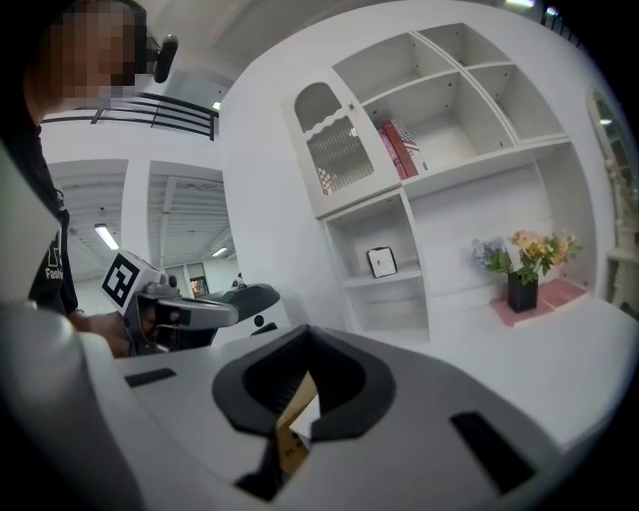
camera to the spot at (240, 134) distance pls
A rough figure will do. 118 centimeters
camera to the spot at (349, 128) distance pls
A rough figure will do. 41 centimeters
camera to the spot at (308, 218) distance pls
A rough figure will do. 85 centimeters
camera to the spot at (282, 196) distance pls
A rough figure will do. 95 centimeters
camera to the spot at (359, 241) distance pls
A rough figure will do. 71 centimeters
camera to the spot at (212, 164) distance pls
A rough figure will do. 136 centimeters
